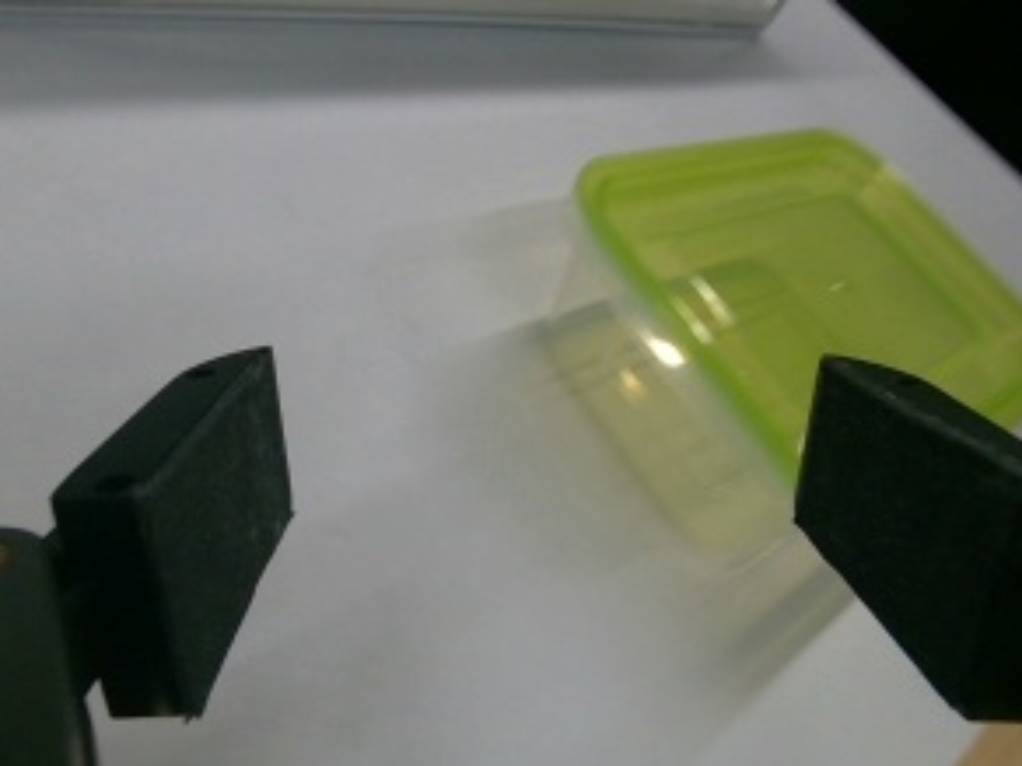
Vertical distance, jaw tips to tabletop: 7 centimetres
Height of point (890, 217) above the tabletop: 5 centimetres
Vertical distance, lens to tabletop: 15 centimetres
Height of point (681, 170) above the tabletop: 5 centimetres
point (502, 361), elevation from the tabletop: 0 centimetres
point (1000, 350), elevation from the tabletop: 5 centimetres
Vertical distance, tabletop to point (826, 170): 5 centimetres
